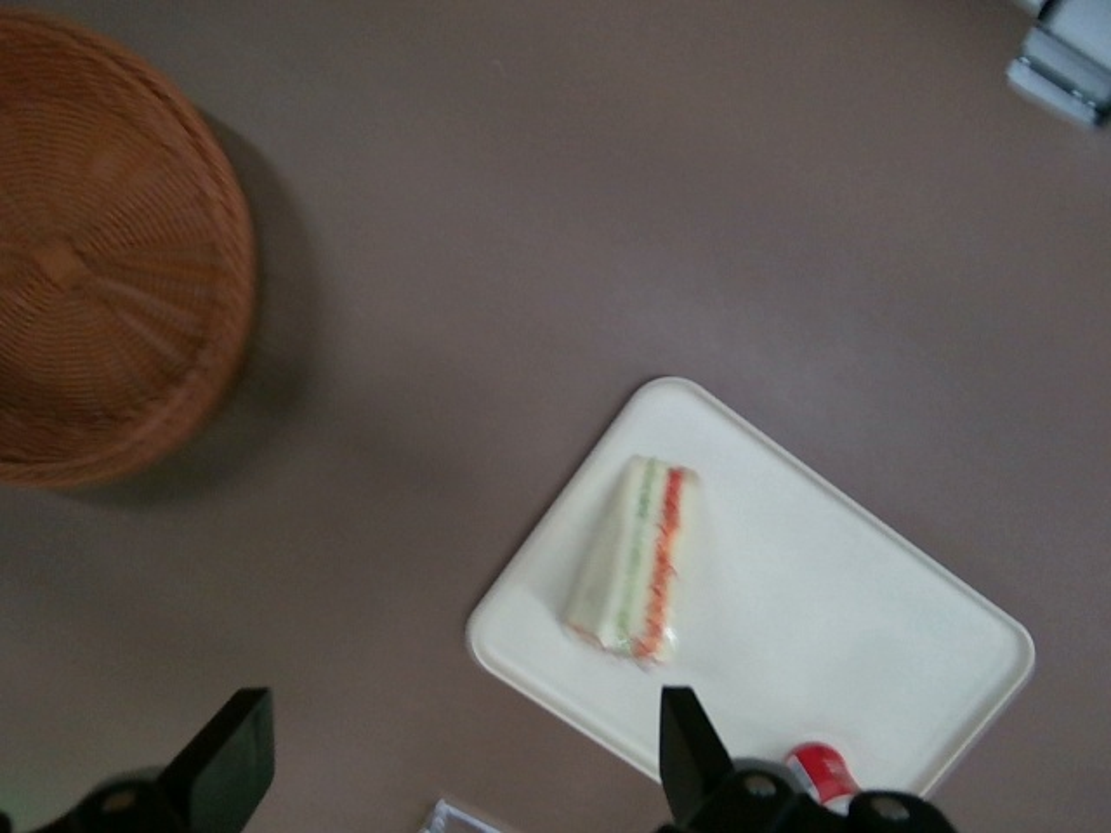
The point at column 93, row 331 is 1.9 cm above the work surface.
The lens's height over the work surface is 48.8 cm.
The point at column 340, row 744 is 0.0 cm above the work surface.
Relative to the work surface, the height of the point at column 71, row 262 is 2.0 cm.
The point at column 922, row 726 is 0.0 cm above the work surface.
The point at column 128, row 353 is 1.9 cm above the work surface.
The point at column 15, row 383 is 1.9 cm above the work surface.
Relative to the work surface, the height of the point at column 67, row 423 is 2.5 cm.
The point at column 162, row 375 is 1.8 cm above the work surface.
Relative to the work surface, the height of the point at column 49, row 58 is 4.0 cm.
